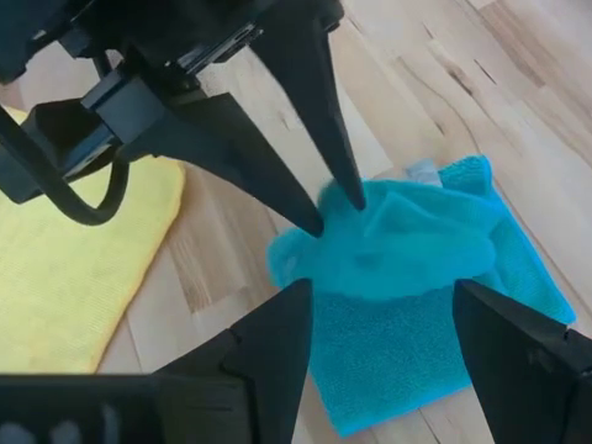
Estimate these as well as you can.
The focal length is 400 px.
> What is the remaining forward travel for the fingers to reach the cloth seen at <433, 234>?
4.5 in
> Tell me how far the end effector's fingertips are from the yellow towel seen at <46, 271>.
12.1 in
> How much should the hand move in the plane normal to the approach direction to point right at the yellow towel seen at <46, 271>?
Left 9.4 in, then down 3.3 in
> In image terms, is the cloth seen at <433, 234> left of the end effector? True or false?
False
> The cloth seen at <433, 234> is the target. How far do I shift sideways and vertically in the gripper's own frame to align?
Right 1.5 in, then down 1.2 in
